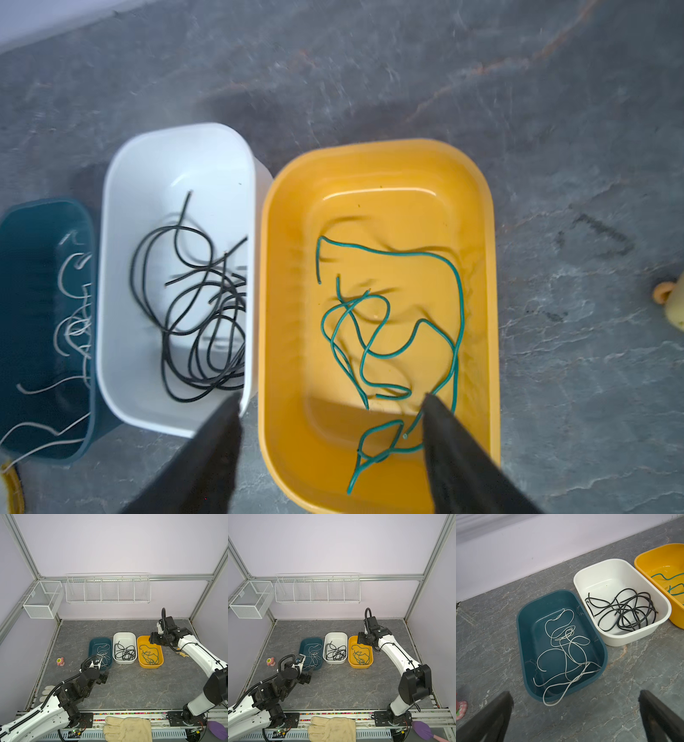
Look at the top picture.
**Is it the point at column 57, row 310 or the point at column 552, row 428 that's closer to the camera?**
The point at column 552, row 428.

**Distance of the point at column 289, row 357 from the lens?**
253 millimeters.

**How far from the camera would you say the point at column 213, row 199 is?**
307 millimeters.

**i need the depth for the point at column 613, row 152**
226 millimeters.

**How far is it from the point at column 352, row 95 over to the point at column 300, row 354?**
237 millimeters.

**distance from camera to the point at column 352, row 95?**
276 millimeters.

